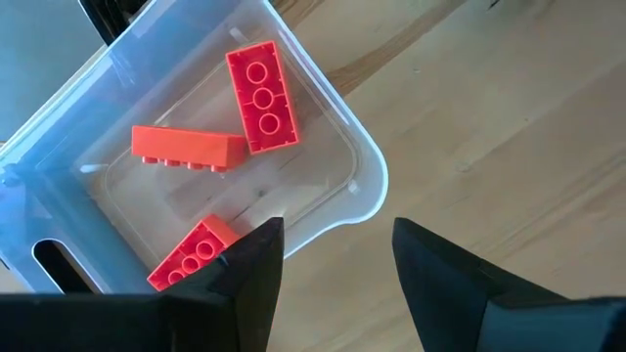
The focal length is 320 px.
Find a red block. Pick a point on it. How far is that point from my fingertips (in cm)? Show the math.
Where the fingertips would meet: pixel (344, 234), depth ≈ 11.0 cm
Red block: pixel (255, 66), depth ≈ 19.8 cm
Ahead = object depth − fingertip depth = 19.8 − 11.0 = 8.8 cm
Right of the fingertips ≈ -4.7 cm
Down from the fingertips ≈ -8.9 cm
Total distance = √(ahead² + right² + down²) = √(8.8² + (-4.7)² + (-8.9)²) = 13.4 cm
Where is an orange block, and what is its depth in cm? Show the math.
Position in the image: (199, 150)
Edges: (133, 143), (245, 155)
Size in pixels = √((245 − 133)² + (155 − 143)²) = 113 px
True size ≈ 7.1 cm
Distance = focal length × true size / size in pixels = 320 × 7.1 / 113 = 20.1 cm
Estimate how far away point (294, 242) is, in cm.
22.7
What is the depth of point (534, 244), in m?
0.210
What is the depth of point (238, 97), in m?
0.197
